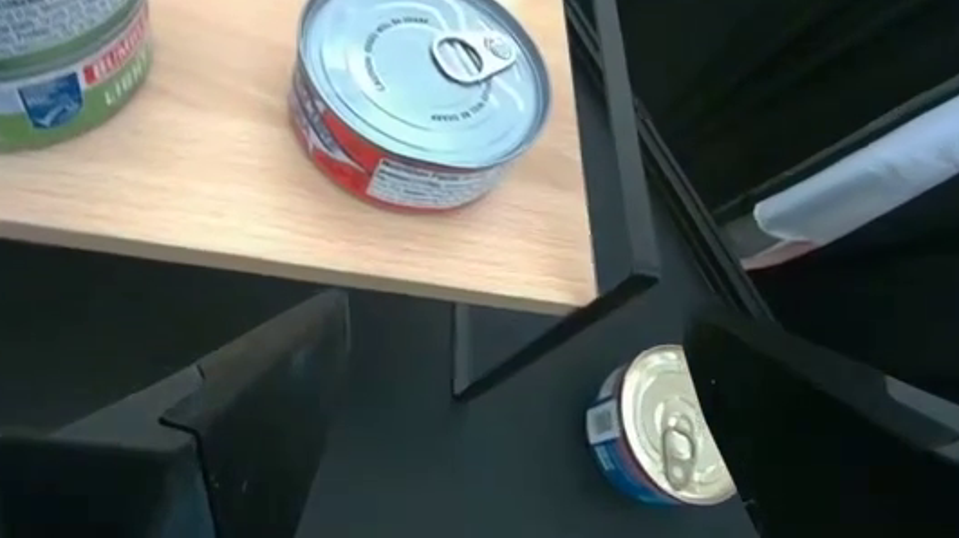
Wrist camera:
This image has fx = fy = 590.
In the wrist view, the vertical jog that puts the tool tip in line with the tin @ [418, 98] is 1.0 inches up.
The gripper's remaining advance to be level with the tin @ [418, 98] is 3.6 inches.
Horizontally, the tin @ [418, 98] is offset from the gripper to the left.
